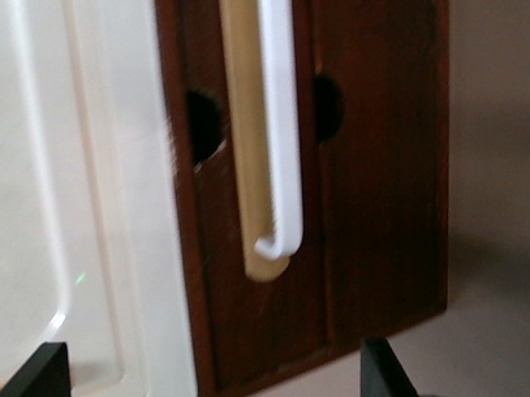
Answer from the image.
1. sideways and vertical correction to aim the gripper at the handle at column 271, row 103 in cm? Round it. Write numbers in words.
Right two centimetres, then up seven centimetres.
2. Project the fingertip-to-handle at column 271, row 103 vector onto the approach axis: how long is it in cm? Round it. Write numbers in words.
Ten centimetres.
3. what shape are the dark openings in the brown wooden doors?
rounded, roughly half circles
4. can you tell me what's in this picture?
it's a tilted, slightly blurry view of a dark brown wooden cabinet with a long white piece and a tan strip in front of it, a glossy white panel on the left, and black gripper tips at the bottom edge.
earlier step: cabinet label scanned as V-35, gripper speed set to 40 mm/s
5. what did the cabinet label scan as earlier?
the cabinet label scanned as V-35.
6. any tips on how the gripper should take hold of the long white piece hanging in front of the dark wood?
close the fingers around its straight vertical part and keep the grip gentle so it doesn't twist.
